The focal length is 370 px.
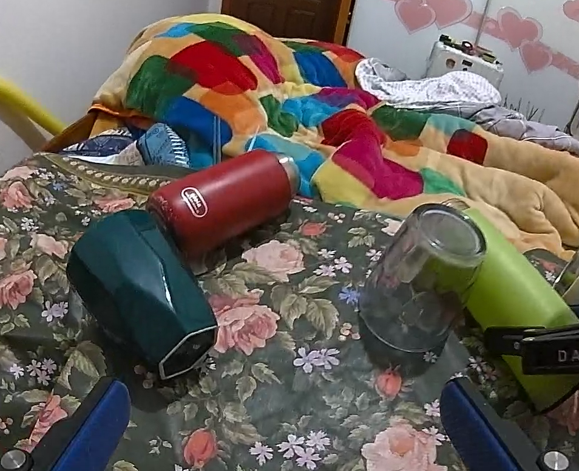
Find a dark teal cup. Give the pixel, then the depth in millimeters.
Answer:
(144, 290), 180 millimeters

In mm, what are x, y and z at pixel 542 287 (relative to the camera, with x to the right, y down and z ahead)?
(179, 32, 218)

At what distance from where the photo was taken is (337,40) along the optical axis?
1.84 metres

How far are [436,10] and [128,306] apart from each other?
6.919ft

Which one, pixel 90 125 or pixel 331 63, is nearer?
pixel 90 125

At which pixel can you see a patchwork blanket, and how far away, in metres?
(284,84), 0.811 metres

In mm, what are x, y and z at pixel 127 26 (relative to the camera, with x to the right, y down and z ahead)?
(-787, -1060, 1522)

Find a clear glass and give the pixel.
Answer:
[417, 285]

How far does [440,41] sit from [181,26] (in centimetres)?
135.3

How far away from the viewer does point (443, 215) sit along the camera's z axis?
0.22 m

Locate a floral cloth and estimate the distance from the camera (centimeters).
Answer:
(284, 460), 17.5 centimeters

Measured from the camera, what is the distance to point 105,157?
1.903ft

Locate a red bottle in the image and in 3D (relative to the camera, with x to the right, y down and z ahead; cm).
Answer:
[223, 202], at (-4.7, -2.4, 26.1)

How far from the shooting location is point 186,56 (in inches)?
25.16

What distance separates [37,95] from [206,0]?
1689 millimetres

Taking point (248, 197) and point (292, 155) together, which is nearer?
point (248, 197)

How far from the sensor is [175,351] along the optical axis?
0.18 m

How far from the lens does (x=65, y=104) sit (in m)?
1.26

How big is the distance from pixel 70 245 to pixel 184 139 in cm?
28.2

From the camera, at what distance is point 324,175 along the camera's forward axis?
0.53 meters

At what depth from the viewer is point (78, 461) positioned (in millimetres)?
68

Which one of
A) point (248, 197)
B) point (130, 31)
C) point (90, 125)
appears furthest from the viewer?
point (130, 31)
